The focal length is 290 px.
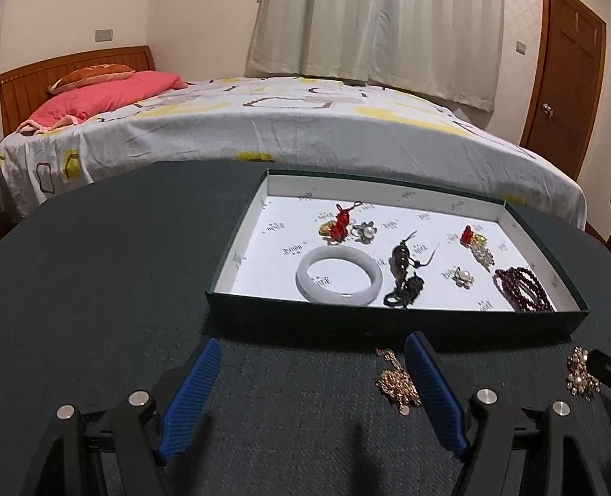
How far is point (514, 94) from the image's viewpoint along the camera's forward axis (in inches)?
57.31

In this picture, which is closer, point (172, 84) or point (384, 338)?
point (384, 338)

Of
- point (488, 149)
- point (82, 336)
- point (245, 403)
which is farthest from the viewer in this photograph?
point (488, 149)

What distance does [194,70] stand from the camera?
1.693 m

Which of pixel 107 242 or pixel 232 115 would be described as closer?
pixel 107 242

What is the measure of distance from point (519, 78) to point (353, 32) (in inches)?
49.39

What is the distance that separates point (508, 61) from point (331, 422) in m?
2.349

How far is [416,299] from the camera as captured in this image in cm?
22.0

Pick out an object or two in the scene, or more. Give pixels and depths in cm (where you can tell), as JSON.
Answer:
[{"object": "dark red bead bracelet", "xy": [522, 288]}, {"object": "bed", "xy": [310, 138], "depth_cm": 52.7}, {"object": "pale bangle", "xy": [340, 279]}, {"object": "wooden door", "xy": [567, 73]}, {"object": "dark pendant", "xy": [400, 274], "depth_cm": 23.2}, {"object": "gold chain pendant", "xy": [396, 381]}]

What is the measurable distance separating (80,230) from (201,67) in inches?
76.83

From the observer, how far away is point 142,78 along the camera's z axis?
1.103m

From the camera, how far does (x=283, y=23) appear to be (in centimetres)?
142.3

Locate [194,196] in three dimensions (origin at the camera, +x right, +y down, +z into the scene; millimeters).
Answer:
(-154, -73, 374)

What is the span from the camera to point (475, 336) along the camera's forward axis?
179 millimetres

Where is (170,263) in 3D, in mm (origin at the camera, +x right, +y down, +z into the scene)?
(-126, 13, 248)

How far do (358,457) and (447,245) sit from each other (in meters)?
0.237

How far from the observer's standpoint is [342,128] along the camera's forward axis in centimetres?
51.5

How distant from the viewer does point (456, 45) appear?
51.71 inches
